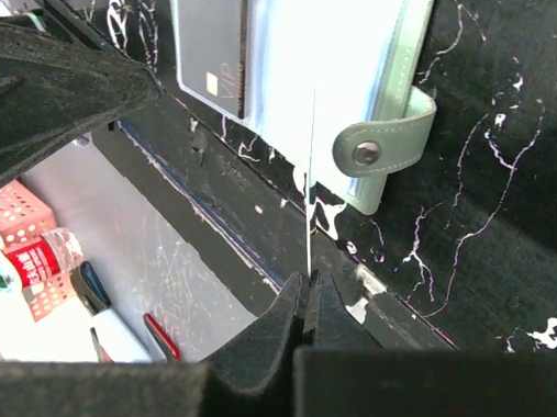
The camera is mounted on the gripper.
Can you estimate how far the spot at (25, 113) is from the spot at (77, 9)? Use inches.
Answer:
roughly 12.1 inches
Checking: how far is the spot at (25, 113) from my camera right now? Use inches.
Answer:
roughly 5.5 inches
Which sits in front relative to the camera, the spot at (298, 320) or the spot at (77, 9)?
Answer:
the spot at (298, 320)
